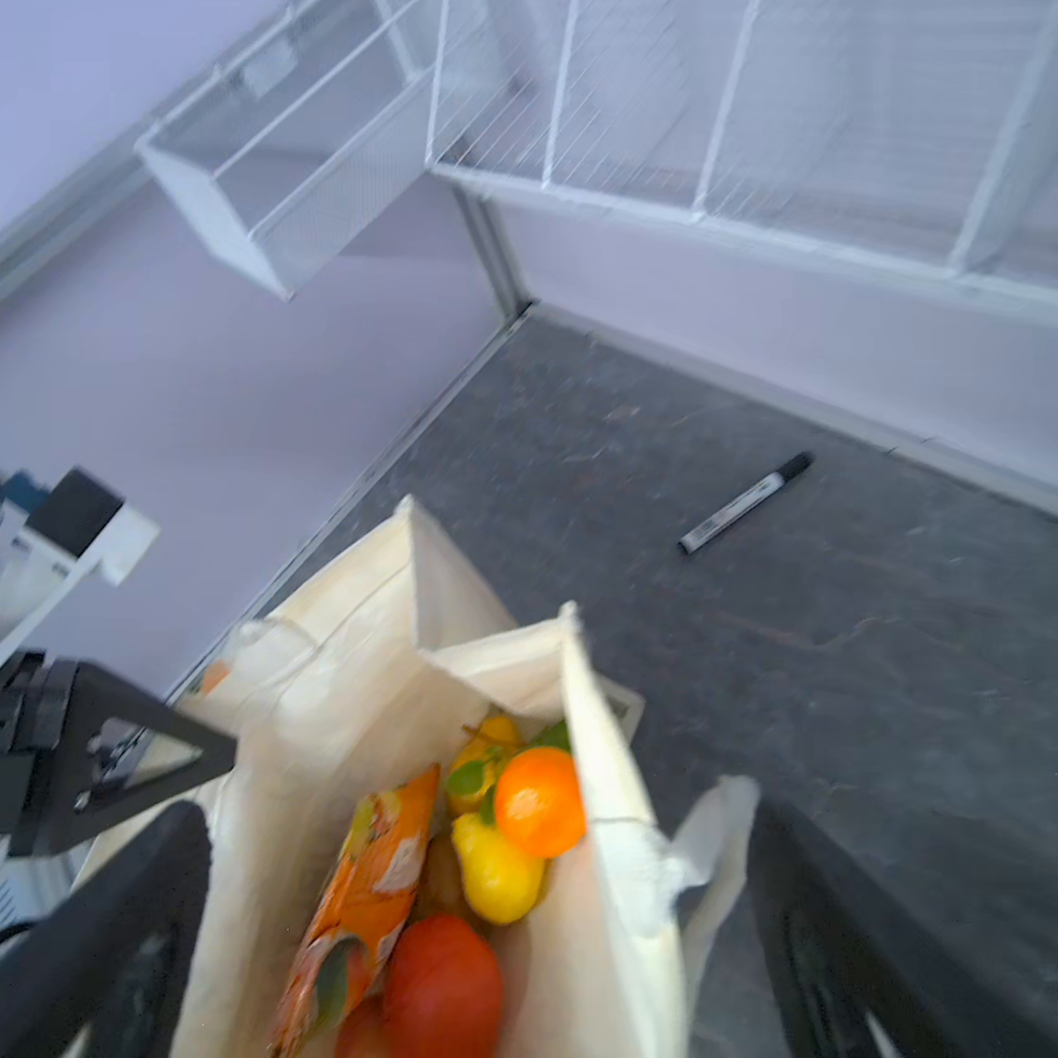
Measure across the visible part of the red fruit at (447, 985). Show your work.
Actual size ≈ 7.0 cm
Endpoints: (385, 985), (504, 985)
Apparent size = 504 − 385 = 119 px
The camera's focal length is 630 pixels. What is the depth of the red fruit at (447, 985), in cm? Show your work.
Distance from the camera = focal length × actual size / apparent size = 630 × 7.0 / 119 = 37.1 cm
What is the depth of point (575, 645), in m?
0.264
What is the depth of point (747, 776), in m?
0.445
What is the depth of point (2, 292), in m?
0.480
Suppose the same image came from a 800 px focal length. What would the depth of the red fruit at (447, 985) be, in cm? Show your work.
Distance from the camera = focal length × actual size / apparent size = 800 × 7.0 / 119 = 47.1 cm
